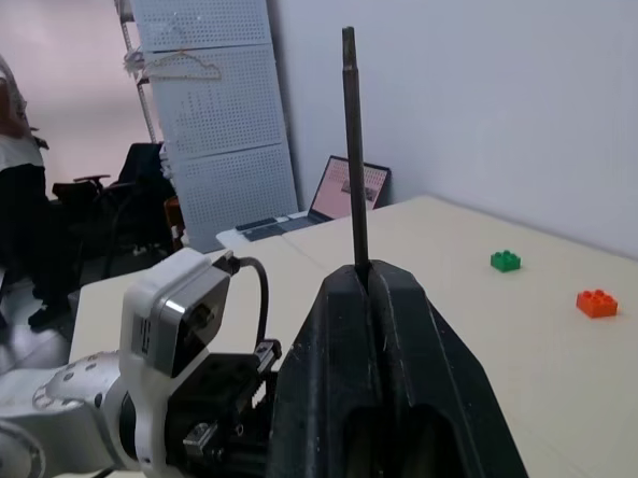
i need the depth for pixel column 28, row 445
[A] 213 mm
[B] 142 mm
A
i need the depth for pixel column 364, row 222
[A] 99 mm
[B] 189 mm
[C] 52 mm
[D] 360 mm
A
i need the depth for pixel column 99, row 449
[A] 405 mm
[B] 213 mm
B
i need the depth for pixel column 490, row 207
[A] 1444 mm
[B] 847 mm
B
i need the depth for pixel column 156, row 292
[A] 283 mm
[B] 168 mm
B
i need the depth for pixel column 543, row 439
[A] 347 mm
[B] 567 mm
A
